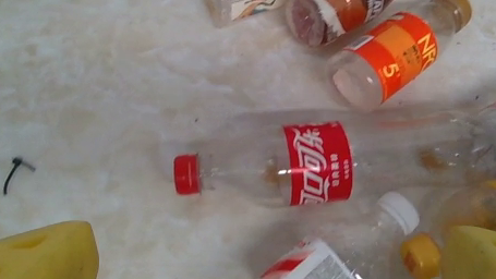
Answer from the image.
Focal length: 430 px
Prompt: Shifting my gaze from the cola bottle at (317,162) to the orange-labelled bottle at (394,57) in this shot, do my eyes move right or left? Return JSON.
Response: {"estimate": "right"}

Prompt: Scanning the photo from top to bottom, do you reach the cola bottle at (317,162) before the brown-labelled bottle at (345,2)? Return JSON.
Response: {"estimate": "no"}

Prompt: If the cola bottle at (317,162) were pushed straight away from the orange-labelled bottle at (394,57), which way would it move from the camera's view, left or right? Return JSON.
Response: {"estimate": "left"}

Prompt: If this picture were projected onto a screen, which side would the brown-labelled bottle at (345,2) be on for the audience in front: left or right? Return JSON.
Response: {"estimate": "right"}

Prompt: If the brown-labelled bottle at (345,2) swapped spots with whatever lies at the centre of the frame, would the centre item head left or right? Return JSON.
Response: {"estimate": "right"}

